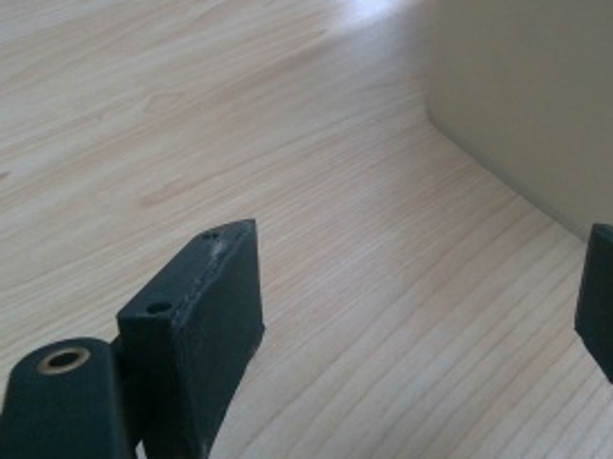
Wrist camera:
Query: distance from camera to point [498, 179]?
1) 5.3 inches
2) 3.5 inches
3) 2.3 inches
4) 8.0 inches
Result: 4
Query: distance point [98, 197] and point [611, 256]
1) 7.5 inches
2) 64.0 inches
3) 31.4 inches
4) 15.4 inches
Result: 1
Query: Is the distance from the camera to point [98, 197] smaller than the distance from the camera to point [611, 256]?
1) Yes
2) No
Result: 2
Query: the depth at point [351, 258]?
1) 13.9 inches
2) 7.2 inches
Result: 2
